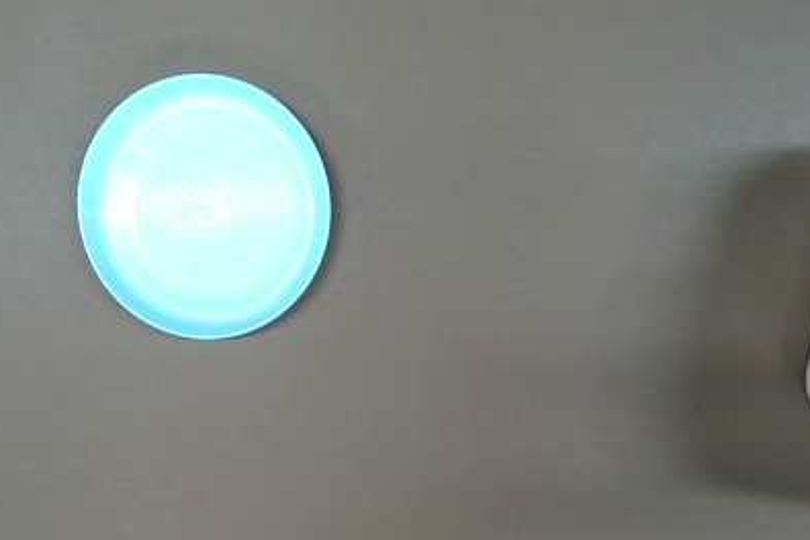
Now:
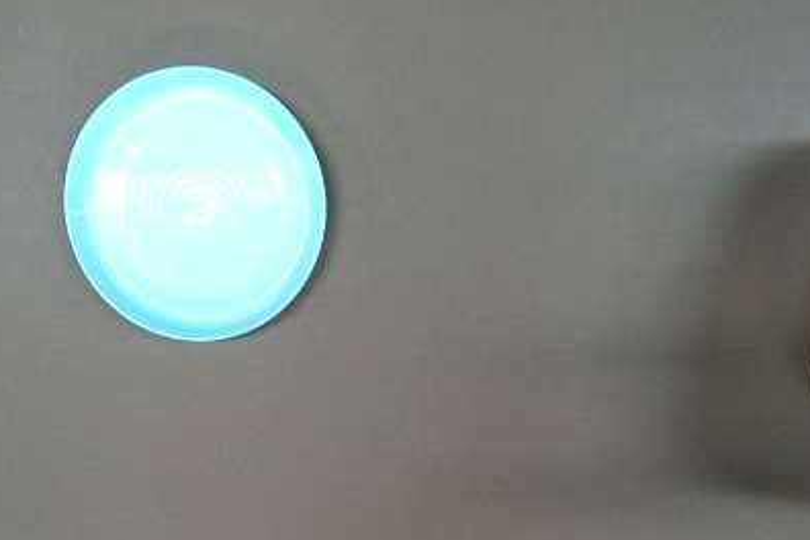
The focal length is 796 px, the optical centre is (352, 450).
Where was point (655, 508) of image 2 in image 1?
[651, 504]
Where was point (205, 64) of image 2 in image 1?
[215, 72]
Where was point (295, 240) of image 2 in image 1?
[301, 241]
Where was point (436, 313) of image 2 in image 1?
[437, 313]
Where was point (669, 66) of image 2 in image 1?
[662, 75]
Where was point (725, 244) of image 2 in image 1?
[716, 246]
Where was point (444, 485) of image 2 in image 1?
[445, 481]
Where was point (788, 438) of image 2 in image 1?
[780, 436]
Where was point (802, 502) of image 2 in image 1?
[794, 498]
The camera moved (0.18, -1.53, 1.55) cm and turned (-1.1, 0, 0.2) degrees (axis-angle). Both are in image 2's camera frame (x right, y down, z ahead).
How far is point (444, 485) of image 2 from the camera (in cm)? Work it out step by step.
In image 1: (445, 481)
Lens distortion: small
Corrected for the turn = (445, 481) rotated by (1.1, 0, -0.2) degrees = (445, 465)
Shift in y = 465 - 485 = -20 px
Pixels from centre = 465 - 450 = 15 px
Depth = (focal length * move down - pixels from centre * move ahead) / shift = (796 * (-1.53) - 15 * 1.55) / (-20) = (-1217.88 - 23.25) / (-20) = -1241.13 / (-20) = 62.1 cm
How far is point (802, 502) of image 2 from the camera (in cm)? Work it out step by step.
In image 1: (794, 498)
Lens distortion: small
Corrected for the turn = (794, 498) rotated by (1.1, 0, -0.2) degrees = (794, 481)
Shift in y = 481 - 502 = -21 px
Pixels from centre = 481 - 450 = 31 px
Depth = (focal length * move down - pixels from centre * move ahead) / shift = (796 * (-1.53) - 31 * 1.55) / (-21) = (-1217.88 - 48.05) / (-21) = -1265.93 / (-21) = 60.3 cm
